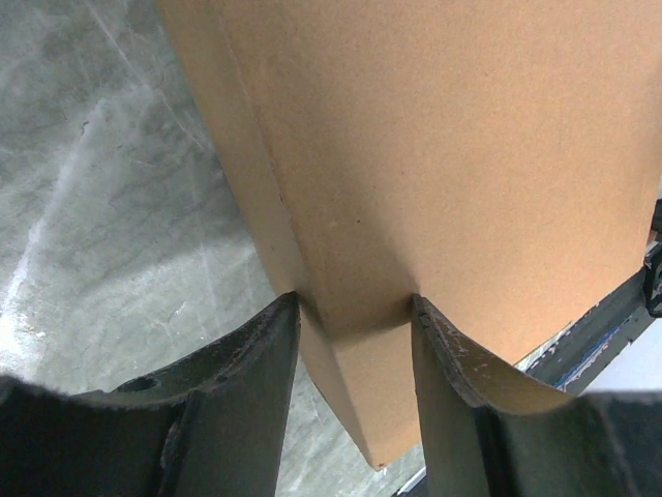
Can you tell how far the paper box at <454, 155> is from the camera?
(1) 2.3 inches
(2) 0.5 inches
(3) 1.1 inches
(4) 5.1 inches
4
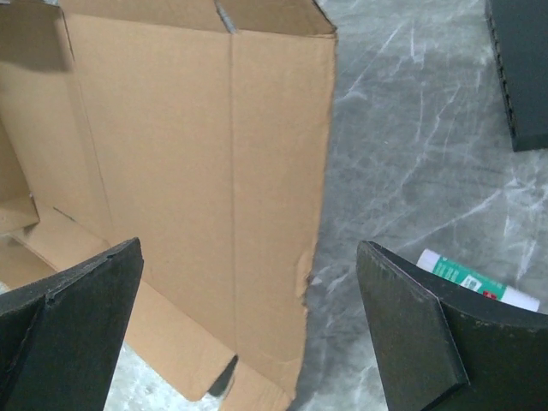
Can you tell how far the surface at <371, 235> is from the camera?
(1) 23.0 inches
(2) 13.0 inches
2
